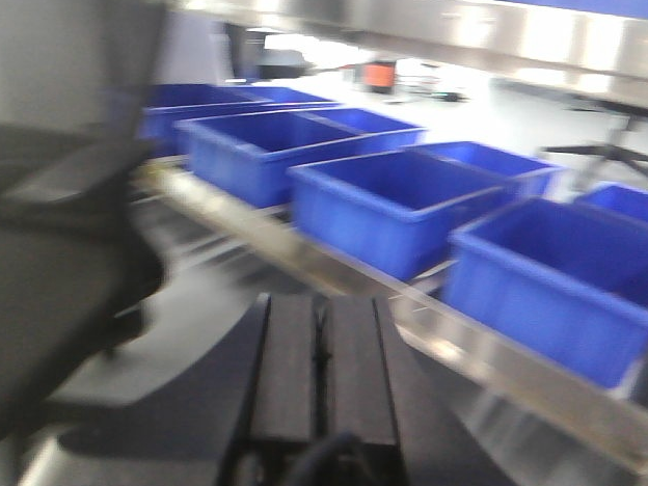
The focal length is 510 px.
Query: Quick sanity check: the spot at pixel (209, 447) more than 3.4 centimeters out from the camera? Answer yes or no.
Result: Yes
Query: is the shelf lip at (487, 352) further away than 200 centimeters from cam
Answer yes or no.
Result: No
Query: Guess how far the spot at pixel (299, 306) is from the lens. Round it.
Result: Roughly 11 centimeters from the viewpoint.
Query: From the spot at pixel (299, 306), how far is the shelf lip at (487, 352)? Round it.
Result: I'd say 94 centimeters.
